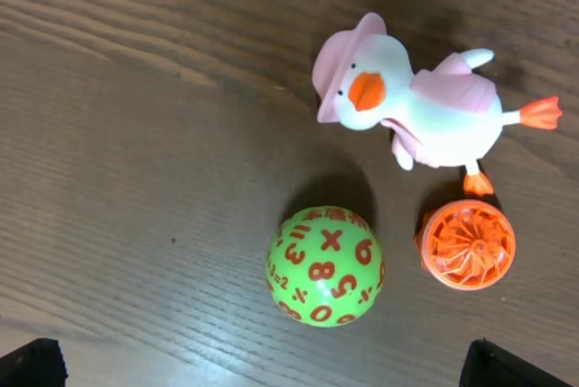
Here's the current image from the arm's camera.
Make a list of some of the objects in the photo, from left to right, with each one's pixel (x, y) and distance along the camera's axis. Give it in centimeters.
green ball: [326, 265], 20.5 cm
duck figurine: [447, 115], 21.7 cm
orange plastic wheel: [468, 245], 23.6 cm

